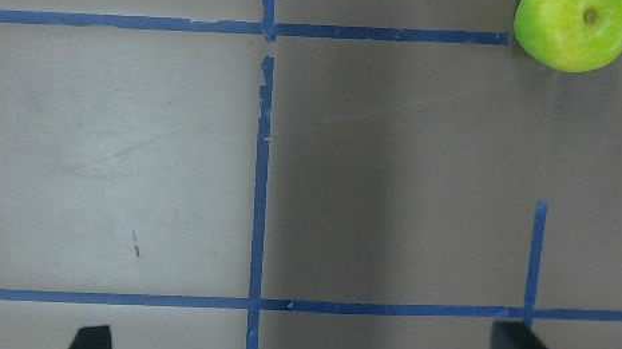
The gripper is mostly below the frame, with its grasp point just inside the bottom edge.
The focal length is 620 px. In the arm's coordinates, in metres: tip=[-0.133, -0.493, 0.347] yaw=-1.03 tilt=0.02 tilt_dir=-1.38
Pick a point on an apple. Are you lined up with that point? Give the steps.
Apple: at (577, 19)
Spot straight below the gripper: (259, 132)
Offset right in the picture ≈ 0.224 m
Offset up in the picture ≈ 0.086 m
Picture right, in the arm's axes = (cos(yaw), sin(yaw)) = (cos(-1.03), sin(-1.03)) = (0.515, -0.857)
Picture up, in the arm's axes = (-sin(yaw), cos(yaw)) = (0.857, 0.515)
Move = offset right · picture right + offset up · picture up = 0.224 · (0.515, -0.857) + 0.086 · (0.857, 0.515) = (0.189, -0.148) m
Target = tip + move = (-0.133, -0.493) + (0.189, -0.148) = (0.056, -0.641) m
Distance to move = √(0.189² + (-0.148)²) = 0.240 m
Lined up (within 0.02 m)? 0.240 ≥ 0.02, so no
